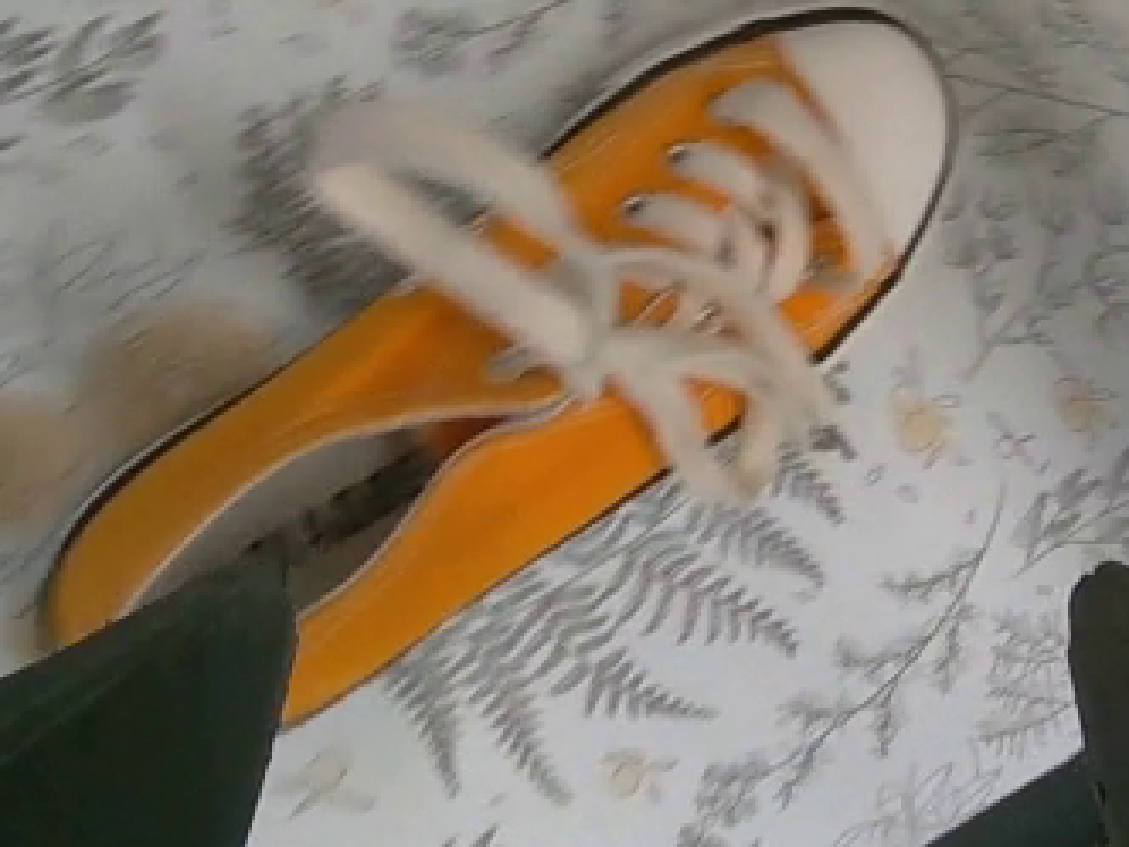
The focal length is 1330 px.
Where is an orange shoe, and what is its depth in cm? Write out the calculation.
Pixel: (651, 290)
Edges: (70, 538), (947, 109)
Size in pixels = sqrt((947 - 70)**2 + (538 - 109)**2) = 976 px
True size ~ 22.2 cm
Depth = focal length * true size / size in pixels = 1330 * 22.2 / 976 = 30.3 cm
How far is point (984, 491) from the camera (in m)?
0.382
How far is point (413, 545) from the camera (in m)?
0.259
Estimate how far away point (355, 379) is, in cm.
25.4
